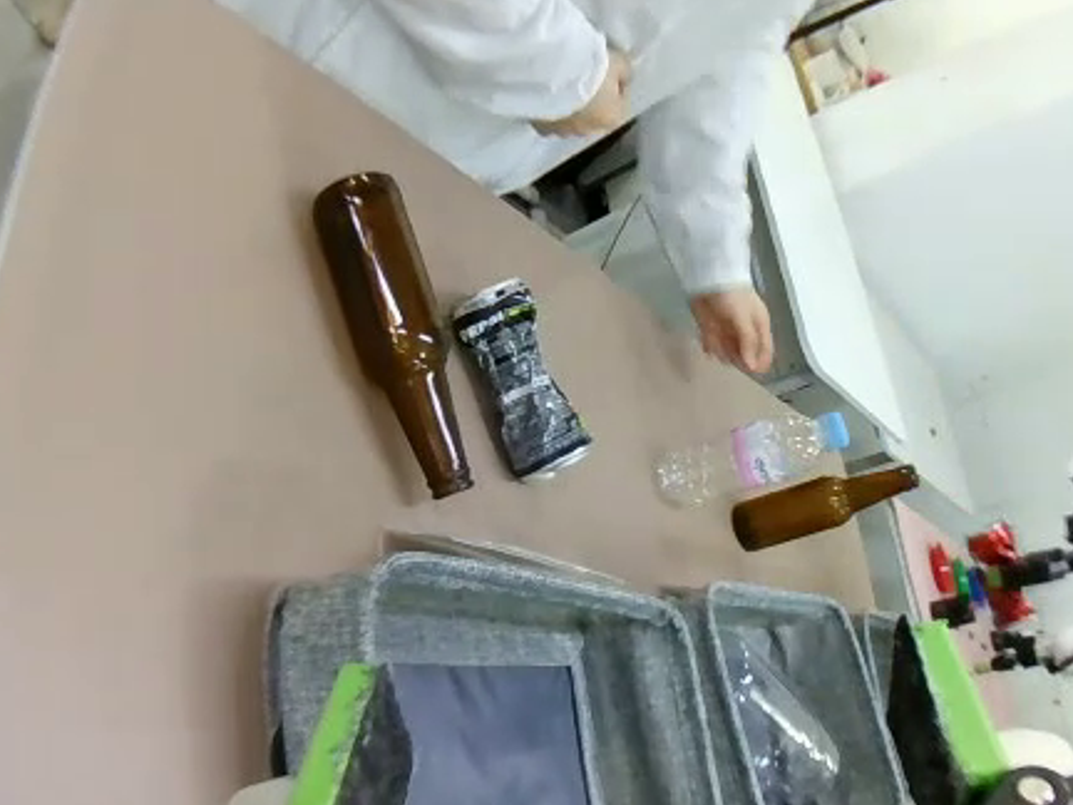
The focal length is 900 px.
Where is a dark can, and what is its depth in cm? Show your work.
Pixel: (520, 376)
Edge pixels: (482, 293), (555, 473)
Size in the image = √((555 − 482)² + (473 − 293)²) = 194 px
True size ≈ 12.7 cm
Depth = focal length × true size / size in the image = 900 × 12.7 / 194 = 58.9 cm
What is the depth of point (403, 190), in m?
0.608
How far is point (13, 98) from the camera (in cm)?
116.6
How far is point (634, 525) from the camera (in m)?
0.732
